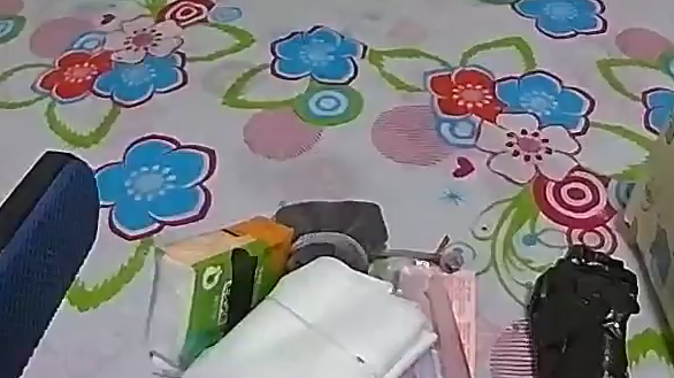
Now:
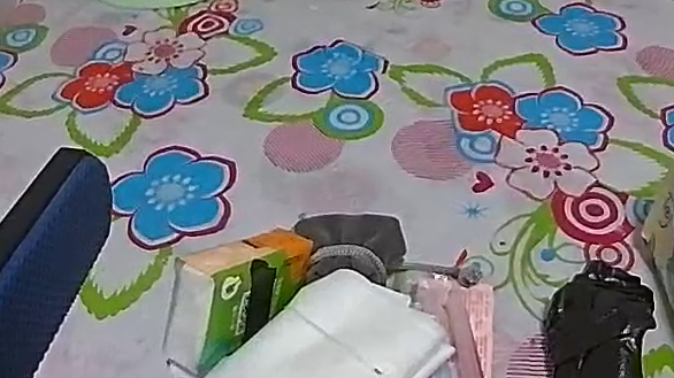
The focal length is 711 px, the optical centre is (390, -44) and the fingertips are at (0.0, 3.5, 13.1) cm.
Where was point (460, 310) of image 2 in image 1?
[442, 297]
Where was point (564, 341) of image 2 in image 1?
[547, 327]
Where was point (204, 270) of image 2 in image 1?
[184, 260]
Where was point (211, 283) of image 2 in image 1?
[191, 273]
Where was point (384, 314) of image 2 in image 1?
[366, 301]
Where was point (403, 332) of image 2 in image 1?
[385, 320]
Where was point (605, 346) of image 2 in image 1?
[588, 331]
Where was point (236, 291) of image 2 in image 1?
[217, 281]
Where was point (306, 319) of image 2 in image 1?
[287, 309]
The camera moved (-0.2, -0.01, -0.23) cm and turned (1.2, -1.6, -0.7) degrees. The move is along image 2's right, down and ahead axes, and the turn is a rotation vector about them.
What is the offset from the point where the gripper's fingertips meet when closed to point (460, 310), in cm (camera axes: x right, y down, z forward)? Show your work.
Same point in image 1: (442, 297)
Lens distortion: too large to triangulate
Estimated depth ≈ 31.9 cm
Right of the camera ≈ 3.5 cm
Down from the camera ≈ 17.5 cm
Offset = (right, down, depth) - fingertips = (3.5, 17.5, 31.9) - (0.0, 3.5, 13.1) = (3.5, 14.0, 18.8) cm
Between the fingers? no
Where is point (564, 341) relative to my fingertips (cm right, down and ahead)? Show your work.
Same point in image 1: (547, 327)
Lens distortion: too large to triangulate
Estimated depth ≈ 29.3 cm
Right of the camera ≈ 8.2 cm
Down from the camera ≈ 18.2 cm
Offset = (right, down, depth) - fingertips = (8.2, 18.2, 29.3) - (0.0, 3.5, 13.1) = (8.2, 14.7, 16.2) cm
Between the fingers? no
